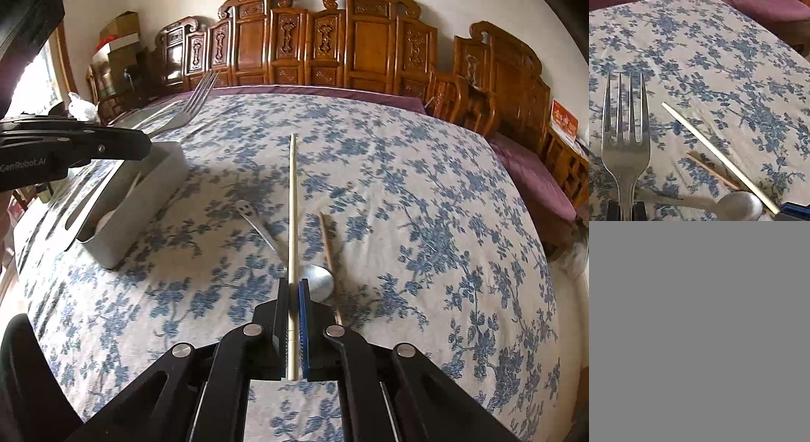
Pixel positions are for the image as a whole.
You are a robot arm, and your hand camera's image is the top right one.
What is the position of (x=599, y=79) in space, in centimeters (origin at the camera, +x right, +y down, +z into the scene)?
(-15.3, -5.0, 38.0)

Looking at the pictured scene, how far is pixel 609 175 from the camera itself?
0.268 meters

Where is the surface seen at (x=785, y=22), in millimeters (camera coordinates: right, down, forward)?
(385, -377, 1027)

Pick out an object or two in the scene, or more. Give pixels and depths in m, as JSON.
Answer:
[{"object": "steel spoon", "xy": [735, 208], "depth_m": 0.261}, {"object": "brown chopstick", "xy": [714, 172], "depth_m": 0.293}, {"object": "steel fork", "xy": [626, 158], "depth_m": 0.137}]

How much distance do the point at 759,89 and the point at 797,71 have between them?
0.425 ft

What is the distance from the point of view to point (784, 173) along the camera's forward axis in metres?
0.312

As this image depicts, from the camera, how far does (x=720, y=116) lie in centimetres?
36.3

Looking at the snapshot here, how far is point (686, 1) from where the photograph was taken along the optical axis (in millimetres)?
649

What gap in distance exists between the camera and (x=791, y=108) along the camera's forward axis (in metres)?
0.403

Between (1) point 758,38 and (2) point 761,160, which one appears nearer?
(2) point 761,160

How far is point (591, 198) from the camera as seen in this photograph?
24.5cm

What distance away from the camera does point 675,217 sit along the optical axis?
0.248m

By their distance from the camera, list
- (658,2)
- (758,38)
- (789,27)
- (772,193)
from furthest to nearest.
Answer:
(789,27) > (658,2) > (758,38) > (772,193)

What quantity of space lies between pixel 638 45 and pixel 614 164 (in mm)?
368

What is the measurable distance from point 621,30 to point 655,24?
75 millimetres

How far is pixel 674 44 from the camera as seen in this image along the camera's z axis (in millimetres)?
479

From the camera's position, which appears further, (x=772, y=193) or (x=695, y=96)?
(x=695, y=96)

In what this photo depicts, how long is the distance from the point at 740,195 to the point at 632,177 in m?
0.172
